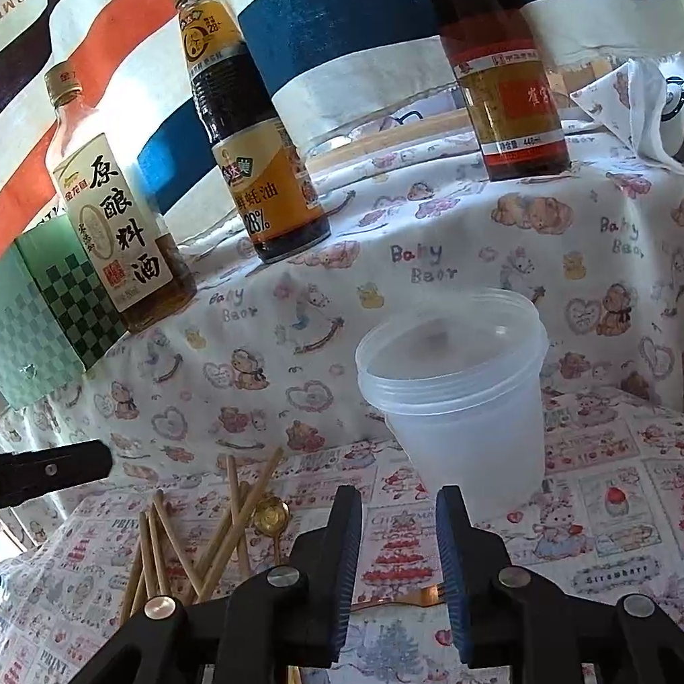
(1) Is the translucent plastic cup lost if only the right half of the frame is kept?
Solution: no
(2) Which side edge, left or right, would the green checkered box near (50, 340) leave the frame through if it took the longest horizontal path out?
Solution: right
